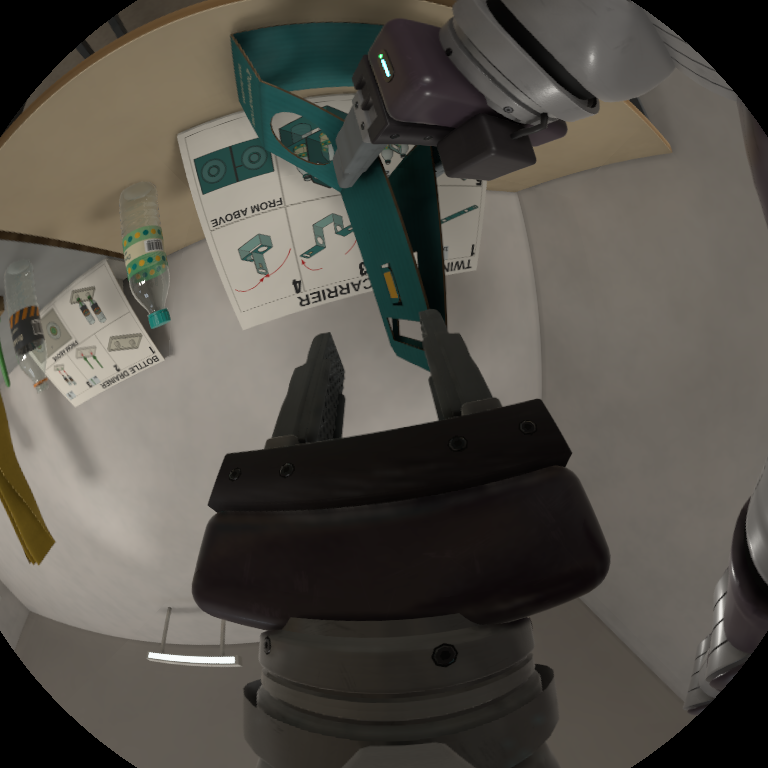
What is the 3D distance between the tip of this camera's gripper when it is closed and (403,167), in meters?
0.164

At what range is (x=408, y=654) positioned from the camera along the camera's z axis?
0.025 metres

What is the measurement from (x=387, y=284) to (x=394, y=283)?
0.016 metres

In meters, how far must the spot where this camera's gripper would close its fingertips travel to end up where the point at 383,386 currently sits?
0.657

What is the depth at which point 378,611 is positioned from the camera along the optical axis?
36 mm

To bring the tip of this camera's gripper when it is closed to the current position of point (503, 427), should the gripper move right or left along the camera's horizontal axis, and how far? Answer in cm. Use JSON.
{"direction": "right", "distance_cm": 3.1}

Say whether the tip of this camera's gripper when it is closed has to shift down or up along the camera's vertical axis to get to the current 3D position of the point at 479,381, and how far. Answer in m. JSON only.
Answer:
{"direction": "down", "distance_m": 0.022}

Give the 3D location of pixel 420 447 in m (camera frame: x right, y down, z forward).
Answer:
(0.009, 0.015, 0.063)

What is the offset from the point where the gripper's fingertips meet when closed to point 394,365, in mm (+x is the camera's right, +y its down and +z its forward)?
(33, -31, 648)

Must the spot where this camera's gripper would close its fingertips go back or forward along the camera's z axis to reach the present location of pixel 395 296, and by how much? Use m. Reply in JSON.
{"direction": "forward", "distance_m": 0.063}

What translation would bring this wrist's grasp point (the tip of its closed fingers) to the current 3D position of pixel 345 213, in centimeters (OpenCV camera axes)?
(-4.9, -20.4, 16.4)

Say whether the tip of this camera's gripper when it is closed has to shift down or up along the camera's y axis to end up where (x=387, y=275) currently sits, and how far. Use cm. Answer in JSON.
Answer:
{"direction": "up", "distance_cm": 6.5}

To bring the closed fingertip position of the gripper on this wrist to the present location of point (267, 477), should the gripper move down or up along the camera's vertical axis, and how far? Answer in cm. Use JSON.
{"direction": "down", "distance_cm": 4.8}

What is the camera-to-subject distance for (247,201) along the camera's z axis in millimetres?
253

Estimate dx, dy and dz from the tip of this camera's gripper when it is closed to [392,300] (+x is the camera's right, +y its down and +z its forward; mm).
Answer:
(10, -48, 74)

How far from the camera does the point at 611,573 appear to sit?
0.711m

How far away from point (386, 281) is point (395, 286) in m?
0.017

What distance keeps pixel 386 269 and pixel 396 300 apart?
0.027m

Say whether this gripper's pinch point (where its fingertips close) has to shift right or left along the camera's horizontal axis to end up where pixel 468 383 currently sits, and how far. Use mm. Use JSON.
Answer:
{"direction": "right", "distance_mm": 31}

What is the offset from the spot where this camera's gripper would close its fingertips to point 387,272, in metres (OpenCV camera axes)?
(0.005, -0.066, 0.056)
